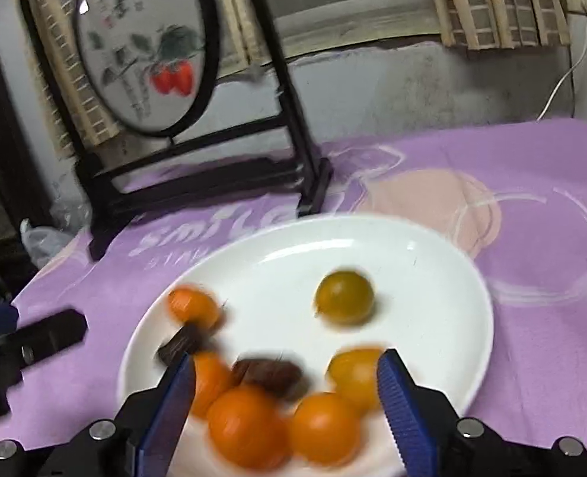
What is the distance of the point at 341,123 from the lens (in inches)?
39.93

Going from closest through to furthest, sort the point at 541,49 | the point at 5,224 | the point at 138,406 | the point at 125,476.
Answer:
the point at 125,476, the point at 138,406, the point at 541,49, the point at 5,224

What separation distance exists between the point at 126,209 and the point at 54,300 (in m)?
0.18

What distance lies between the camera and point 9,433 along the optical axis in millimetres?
228

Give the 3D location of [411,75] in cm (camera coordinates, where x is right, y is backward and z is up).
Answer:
(31.8, -88.6, 44.8)

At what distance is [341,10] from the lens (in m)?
0.87

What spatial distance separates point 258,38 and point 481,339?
991 mm

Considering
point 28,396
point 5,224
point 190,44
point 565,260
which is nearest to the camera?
point 565,260

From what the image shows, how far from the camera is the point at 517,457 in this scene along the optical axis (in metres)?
0.06

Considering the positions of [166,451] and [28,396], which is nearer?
[166,451]

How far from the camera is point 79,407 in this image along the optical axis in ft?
0.81

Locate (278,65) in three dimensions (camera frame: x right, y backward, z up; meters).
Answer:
(-0.016, -0.365, 0.188)

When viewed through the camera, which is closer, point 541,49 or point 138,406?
point 138,406

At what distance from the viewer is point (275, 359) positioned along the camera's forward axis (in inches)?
7.67

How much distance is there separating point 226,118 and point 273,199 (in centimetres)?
72.1

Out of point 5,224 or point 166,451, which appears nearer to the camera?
point 166,451

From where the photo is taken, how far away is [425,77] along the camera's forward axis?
87.9cm

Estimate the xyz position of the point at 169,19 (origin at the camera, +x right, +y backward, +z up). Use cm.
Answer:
(-13.2, -32.7, 24.0)

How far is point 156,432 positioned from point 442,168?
386 millimetres

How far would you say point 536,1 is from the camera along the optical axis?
55.0 centimetres

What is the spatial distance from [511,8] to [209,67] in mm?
701

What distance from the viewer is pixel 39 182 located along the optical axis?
1329 mm

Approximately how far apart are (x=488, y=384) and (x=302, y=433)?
0.11 m
